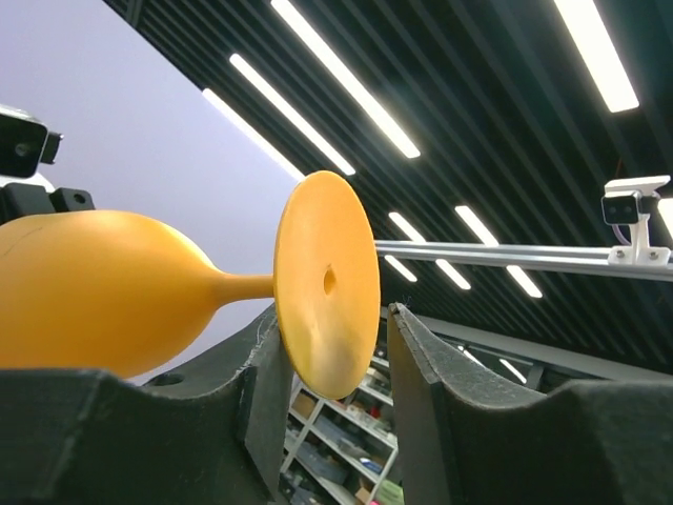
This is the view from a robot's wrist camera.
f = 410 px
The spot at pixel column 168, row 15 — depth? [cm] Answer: 270.7
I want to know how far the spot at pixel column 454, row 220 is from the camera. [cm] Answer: 309.7
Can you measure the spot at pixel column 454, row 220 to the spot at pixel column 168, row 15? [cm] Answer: 244.2
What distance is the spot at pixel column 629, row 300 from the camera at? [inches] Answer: 110.5
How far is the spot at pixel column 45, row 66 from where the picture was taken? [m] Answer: 0.678
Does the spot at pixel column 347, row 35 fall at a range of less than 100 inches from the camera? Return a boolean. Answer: true
